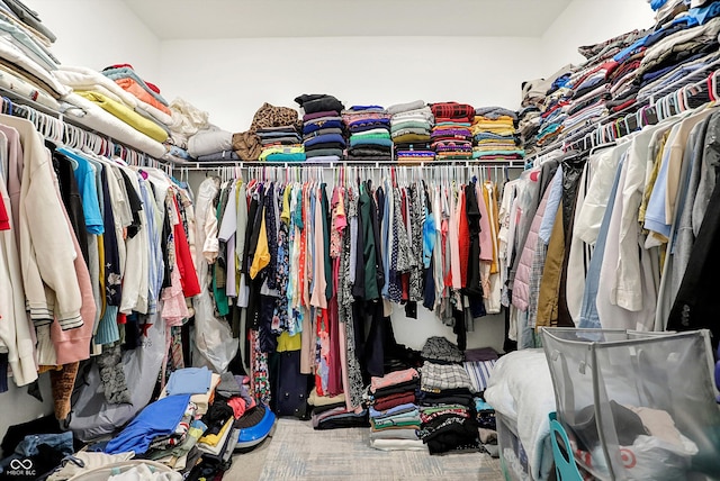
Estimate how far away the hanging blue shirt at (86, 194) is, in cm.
149.5
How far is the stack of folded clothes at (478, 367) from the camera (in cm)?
259.6
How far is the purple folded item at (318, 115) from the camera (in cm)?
272.9
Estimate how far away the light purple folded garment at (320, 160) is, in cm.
268.0
